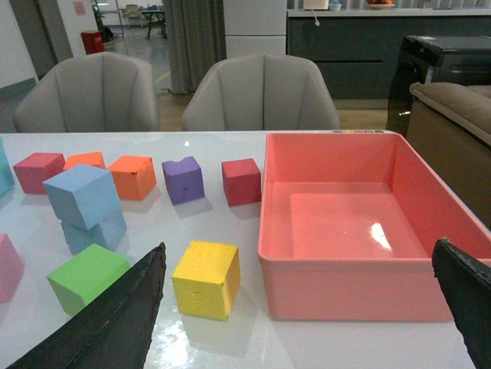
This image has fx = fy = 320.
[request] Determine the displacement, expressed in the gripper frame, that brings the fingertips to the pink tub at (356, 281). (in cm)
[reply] 9.1 right; 18.6 down; 15.7 forward
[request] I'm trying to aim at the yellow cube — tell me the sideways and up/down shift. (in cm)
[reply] 6.6 left; 19.8 down
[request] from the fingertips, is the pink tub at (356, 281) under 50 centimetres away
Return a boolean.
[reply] true
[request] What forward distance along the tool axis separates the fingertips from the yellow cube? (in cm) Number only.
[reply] 16.9
